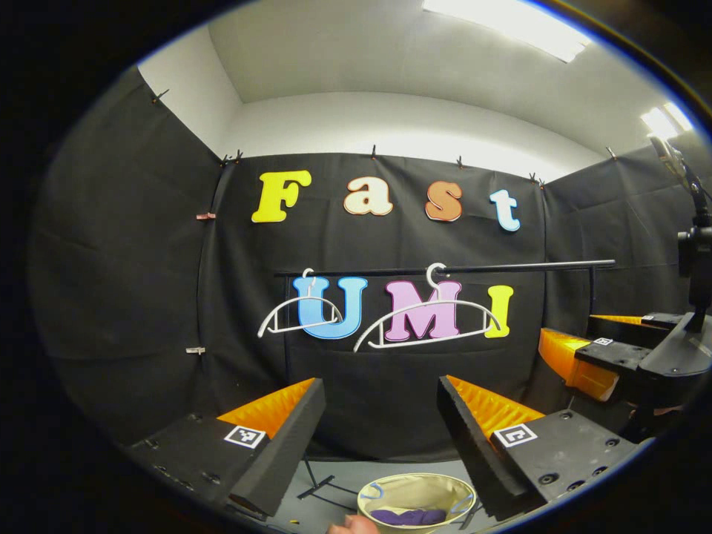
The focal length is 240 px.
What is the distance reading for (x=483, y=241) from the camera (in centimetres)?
105.1

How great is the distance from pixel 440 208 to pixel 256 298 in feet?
3.268

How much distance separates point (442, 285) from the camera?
1.004m

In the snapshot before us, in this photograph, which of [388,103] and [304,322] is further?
[388,103]

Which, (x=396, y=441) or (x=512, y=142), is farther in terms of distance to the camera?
(x=512, y=142)

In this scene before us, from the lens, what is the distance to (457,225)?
3.510ft

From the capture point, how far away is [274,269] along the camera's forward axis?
1033 millimetres

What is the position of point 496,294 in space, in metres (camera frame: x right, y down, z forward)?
(0.669, 0.152, 0.985)

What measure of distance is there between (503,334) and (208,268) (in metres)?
1.481

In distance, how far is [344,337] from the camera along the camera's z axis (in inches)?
38.14

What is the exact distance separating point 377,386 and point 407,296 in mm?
476

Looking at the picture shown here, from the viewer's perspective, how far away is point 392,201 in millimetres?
1084

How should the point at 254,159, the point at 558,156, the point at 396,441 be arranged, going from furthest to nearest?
the point at 558,156 > the point at 254,159 > the point at 396,441

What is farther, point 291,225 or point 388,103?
point 388,103

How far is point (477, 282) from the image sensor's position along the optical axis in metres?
0.996

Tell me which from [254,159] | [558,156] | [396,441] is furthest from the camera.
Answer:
[558,156]

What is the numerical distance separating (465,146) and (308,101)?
137.4cm

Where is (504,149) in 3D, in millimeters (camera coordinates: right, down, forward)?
(1176, -1109, 1428)

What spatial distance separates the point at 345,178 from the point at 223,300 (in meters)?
0.892

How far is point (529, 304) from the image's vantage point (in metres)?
0.966

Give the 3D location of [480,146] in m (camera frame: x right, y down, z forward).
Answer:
(0.930, -1.077, 1.432)

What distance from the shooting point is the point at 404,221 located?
1.066 metres

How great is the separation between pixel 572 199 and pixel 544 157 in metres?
1.022
